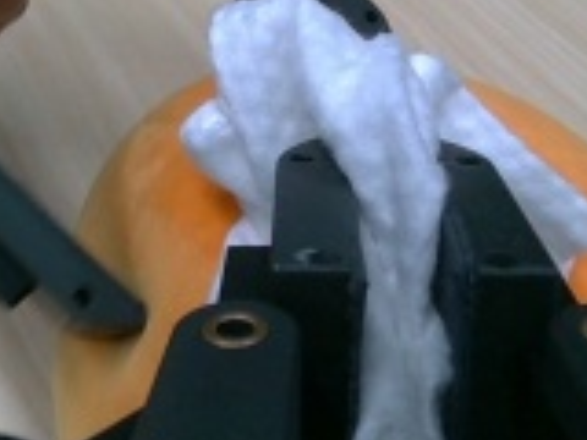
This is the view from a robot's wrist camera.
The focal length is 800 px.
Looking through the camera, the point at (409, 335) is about 84 millimetres away.
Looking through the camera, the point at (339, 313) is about 73 millimetres away.
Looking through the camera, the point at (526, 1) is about 329 millimetres away.
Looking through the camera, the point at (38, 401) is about 207 millimetres away.
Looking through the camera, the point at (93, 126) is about 267 millimetres away.
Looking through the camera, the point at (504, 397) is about 76 millimetres away.
